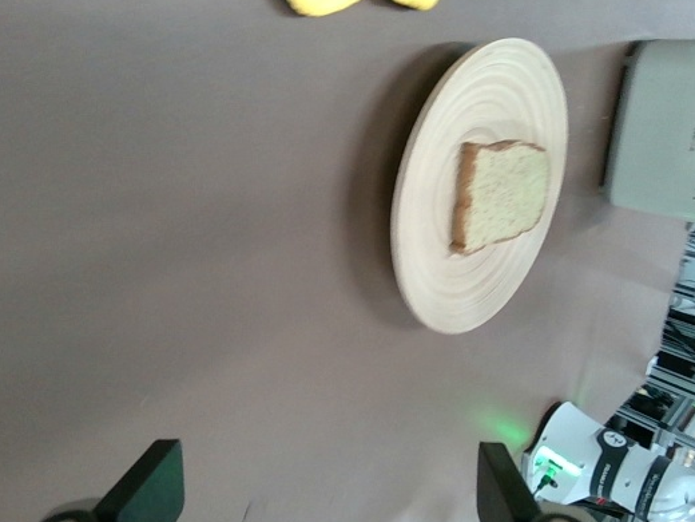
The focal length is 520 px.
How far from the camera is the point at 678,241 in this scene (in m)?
1.287

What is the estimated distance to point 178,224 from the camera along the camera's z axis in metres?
0.348

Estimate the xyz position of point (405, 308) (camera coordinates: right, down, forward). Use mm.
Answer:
(63, 51, 552)

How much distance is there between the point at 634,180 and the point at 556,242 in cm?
15.6

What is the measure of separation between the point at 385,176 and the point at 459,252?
129 millimetres

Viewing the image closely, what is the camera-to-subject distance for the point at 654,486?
0.835 metres

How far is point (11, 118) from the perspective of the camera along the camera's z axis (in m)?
0.269

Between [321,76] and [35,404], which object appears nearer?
[35,404]

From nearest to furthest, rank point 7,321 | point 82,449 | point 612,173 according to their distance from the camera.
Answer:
point 7,321 → point 82,449 → point 612,173

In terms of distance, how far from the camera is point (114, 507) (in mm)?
115

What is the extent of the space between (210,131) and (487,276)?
0.367 meters

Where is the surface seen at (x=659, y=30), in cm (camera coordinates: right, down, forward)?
(49.8, -36.8, 81.6)

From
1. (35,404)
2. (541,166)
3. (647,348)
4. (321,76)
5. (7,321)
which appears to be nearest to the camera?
(7,321)

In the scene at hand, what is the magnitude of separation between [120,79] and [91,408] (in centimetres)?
20.8

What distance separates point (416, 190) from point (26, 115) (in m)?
0.299

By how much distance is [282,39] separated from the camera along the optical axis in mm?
363

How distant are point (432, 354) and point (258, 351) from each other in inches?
10.24

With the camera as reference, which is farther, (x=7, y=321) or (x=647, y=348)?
(x=647, y=348)

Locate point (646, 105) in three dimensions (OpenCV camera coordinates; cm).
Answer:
(43.2, -22.5, 73.7)

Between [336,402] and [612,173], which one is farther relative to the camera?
[612,173]

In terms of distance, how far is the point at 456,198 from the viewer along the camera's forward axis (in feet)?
1.737

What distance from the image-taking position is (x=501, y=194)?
549mm

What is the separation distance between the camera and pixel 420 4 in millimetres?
419
